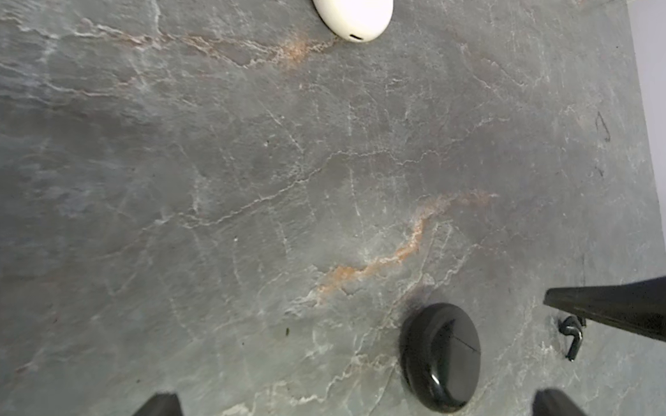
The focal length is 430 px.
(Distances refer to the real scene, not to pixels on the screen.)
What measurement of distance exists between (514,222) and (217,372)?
24.3 centimetres

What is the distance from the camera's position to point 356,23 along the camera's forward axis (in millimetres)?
204

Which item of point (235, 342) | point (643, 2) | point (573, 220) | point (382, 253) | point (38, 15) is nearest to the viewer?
point (38, 15)

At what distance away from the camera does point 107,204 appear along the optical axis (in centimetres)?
14.0

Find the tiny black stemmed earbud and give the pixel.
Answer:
(571, 329)

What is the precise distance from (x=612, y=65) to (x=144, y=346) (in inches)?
25.90

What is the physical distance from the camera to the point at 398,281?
22.7cm

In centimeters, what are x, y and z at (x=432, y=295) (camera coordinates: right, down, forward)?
(5.7, 4.5, 24.5)

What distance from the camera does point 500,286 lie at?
0.962ft

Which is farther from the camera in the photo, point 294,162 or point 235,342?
point 294,162

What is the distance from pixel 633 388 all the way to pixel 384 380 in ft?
1.256

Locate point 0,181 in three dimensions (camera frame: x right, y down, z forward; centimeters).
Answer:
(-9.2, -0.7, 12.3)

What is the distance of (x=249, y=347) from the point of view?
0.549 feet

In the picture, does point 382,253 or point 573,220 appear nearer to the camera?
point 382,253

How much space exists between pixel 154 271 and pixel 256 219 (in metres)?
0.043

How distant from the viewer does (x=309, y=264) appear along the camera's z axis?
19.0 centimetres

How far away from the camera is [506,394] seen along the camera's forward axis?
282mm

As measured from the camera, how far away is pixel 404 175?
0.240 meters
